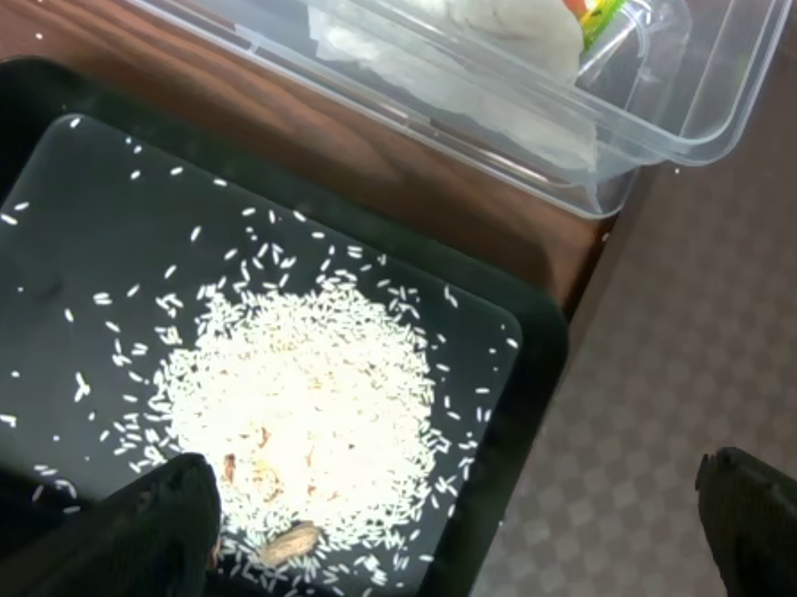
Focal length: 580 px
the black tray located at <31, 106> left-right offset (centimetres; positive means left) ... +19
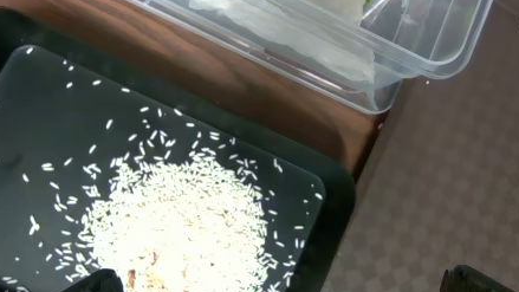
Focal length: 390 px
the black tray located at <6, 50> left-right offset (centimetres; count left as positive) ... +19
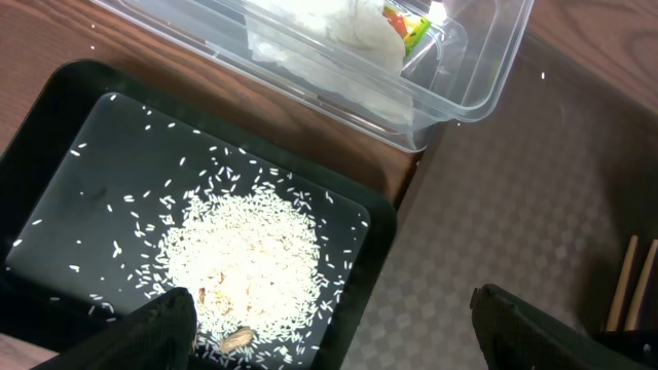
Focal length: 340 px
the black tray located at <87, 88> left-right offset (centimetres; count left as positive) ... +19
